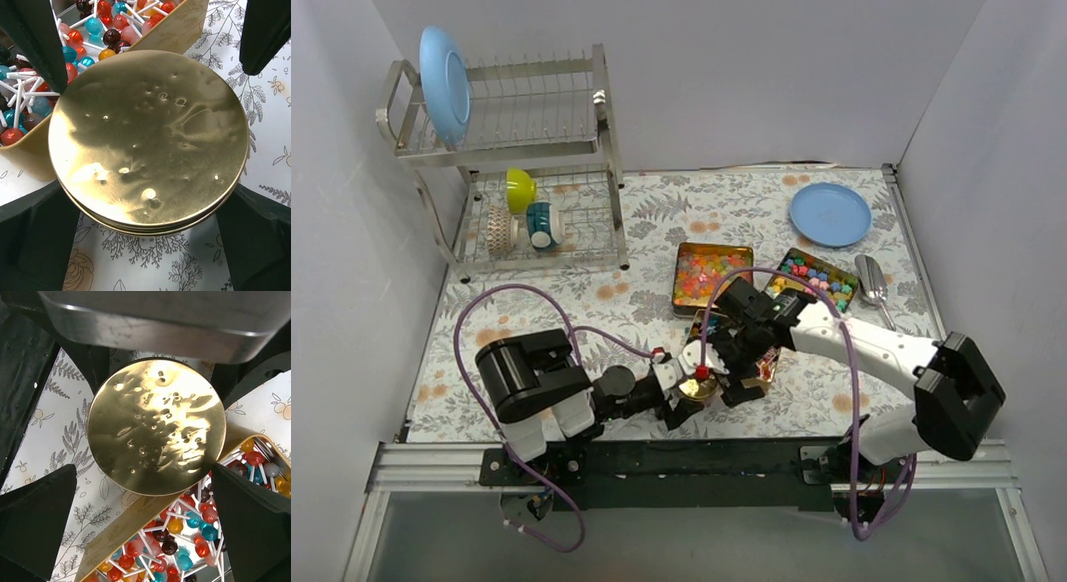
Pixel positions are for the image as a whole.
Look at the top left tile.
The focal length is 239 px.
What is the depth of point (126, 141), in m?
0.09
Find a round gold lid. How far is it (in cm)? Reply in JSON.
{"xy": [148, 142], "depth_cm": 9.3}
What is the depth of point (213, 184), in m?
0.09
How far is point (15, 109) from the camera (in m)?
0.16
